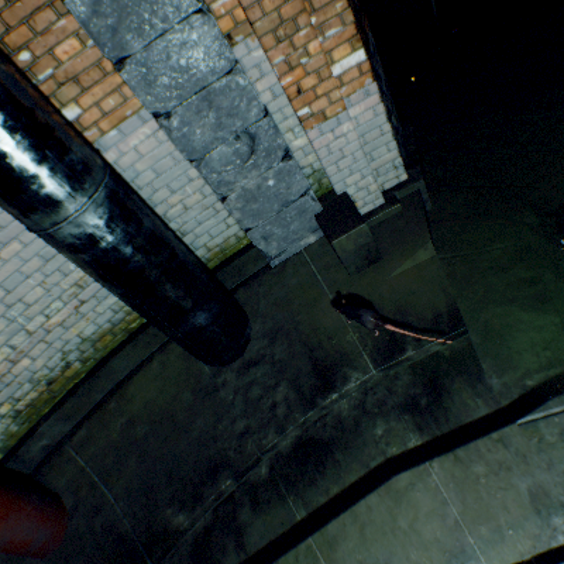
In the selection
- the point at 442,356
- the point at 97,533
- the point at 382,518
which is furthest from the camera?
the point at 97,533

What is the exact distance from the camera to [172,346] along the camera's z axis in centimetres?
418

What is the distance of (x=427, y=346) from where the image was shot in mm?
3389

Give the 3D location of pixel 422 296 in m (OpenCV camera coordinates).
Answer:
(1.15, 0.12, 3.63)

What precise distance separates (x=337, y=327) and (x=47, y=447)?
276 centimetres

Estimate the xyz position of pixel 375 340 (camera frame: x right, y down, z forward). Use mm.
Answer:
(767, 477, 3605)

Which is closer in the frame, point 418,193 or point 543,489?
point 543,489

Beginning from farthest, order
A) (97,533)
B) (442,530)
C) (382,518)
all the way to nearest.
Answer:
(97,533)
(382,518)
(442,530)

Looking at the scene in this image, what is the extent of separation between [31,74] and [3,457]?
3093 mm

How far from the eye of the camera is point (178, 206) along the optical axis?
12.1ft

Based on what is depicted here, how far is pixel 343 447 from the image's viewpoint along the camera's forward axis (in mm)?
3336

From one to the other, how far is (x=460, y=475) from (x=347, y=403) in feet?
3.20

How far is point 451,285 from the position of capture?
12.2 feet

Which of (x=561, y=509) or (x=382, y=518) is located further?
(x=382, y=518)

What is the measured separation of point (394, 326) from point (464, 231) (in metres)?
1.20

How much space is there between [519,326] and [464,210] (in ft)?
4.42

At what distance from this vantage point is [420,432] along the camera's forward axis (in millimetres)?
3136

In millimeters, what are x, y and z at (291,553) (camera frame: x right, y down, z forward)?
(70, 1870, 3068)

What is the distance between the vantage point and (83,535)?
3743 mm

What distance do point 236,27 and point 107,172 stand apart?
1.27 meters

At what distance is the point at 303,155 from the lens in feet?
12.3

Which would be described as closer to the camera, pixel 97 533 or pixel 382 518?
pixel 382 518

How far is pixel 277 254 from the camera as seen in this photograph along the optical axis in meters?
4.08
